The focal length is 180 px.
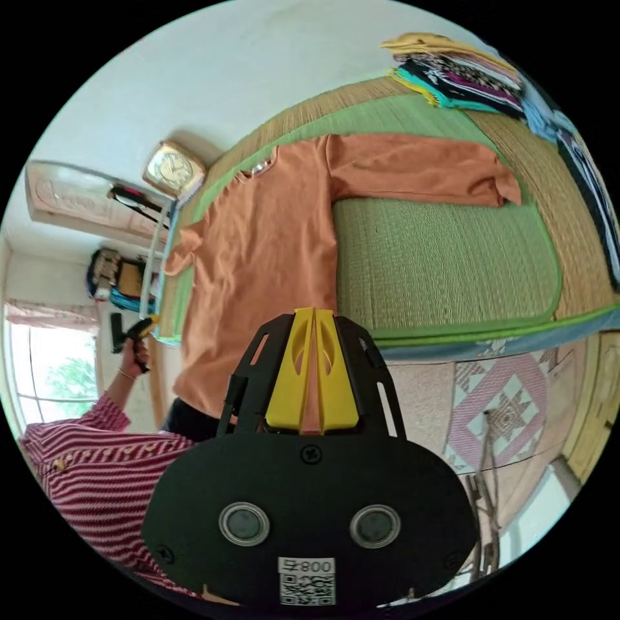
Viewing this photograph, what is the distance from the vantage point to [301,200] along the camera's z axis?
0.357m

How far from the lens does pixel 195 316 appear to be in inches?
20.27

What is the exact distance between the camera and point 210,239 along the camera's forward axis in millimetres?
551

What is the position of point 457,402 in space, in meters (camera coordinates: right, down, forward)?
(0.600, 0.360, 0.551)

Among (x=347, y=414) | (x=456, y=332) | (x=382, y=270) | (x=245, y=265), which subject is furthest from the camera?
(x=245, y=265)

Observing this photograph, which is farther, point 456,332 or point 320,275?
point 320,275

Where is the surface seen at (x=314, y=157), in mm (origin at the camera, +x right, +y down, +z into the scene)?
(5, -388, 345)

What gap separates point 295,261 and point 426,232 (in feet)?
0.787

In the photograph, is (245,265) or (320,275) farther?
(245,265)

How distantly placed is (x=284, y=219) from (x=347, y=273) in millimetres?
212

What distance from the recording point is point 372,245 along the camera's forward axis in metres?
0.280

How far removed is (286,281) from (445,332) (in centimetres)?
28.1

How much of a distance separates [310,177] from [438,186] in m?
0.277

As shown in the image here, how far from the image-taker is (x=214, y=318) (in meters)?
0.434

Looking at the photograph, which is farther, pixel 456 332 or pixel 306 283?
pixel 306 283

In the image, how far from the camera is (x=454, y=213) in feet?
0.706

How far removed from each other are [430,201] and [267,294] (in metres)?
0.358

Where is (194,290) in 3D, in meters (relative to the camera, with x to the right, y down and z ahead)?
(-0.406, -0.084, 0.537)

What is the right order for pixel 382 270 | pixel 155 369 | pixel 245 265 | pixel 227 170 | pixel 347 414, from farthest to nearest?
pixel 155 369
pixel 227 170
pixel 245 265
pixel 382 270
pixel 347 414

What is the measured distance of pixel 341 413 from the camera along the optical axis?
0.062 meters

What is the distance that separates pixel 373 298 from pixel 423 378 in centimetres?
60.5

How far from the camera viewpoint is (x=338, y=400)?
2.64 inches

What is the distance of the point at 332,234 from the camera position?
0.986 feet
